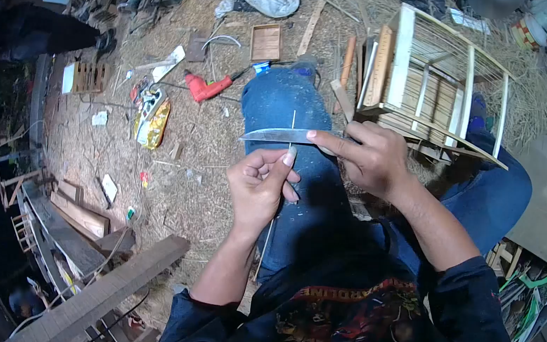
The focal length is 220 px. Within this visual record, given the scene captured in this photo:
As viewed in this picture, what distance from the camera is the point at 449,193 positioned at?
38.1 centimetres

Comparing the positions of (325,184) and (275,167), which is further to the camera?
(325,184)

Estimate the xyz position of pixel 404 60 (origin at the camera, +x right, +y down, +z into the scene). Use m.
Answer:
(0.210, -0.182, 0.272)

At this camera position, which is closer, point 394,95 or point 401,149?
point 401,149

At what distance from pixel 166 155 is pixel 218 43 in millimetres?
579

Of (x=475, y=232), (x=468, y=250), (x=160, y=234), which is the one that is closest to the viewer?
(x=468, y=250)

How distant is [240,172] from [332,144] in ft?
0.399

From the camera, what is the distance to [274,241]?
0.384m

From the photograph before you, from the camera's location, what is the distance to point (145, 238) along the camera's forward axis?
1074 millimetres

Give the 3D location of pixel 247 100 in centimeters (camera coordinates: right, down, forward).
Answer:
(-4.1, -11.0, 32.6)

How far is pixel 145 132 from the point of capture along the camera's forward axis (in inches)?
39.04

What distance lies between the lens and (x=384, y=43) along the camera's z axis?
355 millimetres

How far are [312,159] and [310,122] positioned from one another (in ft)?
0.182

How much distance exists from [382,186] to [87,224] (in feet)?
6.111

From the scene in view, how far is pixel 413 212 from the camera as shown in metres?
0.255

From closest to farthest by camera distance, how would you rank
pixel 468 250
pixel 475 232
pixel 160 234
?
1. pixel 468 250
2. pixel 475 232
3. pixel 160 234

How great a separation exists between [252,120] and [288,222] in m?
0.173

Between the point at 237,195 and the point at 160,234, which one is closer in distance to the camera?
the point at 237,195

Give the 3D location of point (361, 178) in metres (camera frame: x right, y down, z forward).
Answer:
(0.114, 0.010, 0.266)

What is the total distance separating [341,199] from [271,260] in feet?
0.618

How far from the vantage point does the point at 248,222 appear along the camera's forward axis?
0.276 meters

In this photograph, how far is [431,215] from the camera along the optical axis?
0.808 ft

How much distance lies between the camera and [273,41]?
74.6 cm
